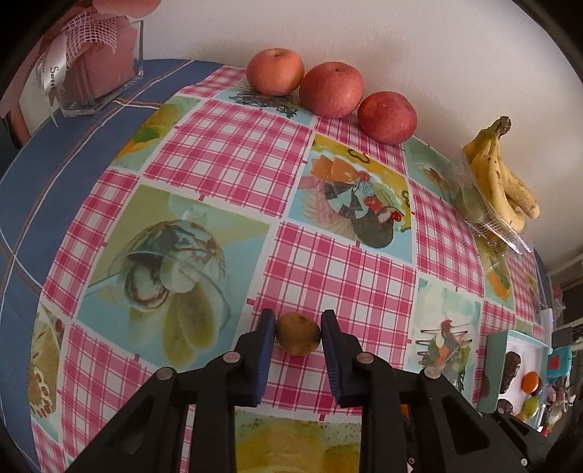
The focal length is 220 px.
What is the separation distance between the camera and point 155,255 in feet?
0.42

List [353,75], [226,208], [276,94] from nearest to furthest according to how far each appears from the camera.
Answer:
1. [226,208]
2. [353,75]
3. [276,94]

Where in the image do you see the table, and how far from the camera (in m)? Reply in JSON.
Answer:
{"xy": [233, 160], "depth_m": 0.168}

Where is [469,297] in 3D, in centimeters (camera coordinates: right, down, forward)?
(19.1, 4.5, 18.8)

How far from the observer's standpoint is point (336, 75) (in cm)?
18.6

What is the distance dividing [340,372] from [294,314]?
0.06 meters

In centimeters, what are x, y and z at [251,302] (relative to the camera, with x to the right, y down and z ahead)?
(-2.7, 2.9, 13.6)

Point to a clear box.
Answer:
(98, 84)

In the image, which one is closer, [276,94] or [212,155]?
[212,155]

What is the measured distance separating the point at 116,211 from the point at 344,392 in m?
0.19

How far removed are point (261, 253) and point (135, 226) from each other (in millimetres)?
96

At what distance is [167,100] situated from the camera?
0.18 metres

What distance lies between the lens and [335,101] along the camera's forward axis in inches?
8.10

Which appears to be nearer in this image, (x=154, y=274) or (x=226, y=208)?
(x=154, y=274)

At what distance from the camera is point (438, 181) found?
259mm

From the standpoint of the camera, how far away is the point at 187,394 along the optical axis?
0.205 ft

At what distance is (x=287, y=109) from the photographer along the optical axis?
0.22 m

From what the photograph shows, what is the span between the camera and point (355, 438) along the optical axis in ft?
0.38

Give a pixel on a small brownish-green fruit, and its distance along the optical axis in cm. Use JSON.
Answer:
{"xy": [298, 338], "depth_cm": 11.5}

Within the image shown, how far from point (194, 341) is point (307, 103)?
0.27 m
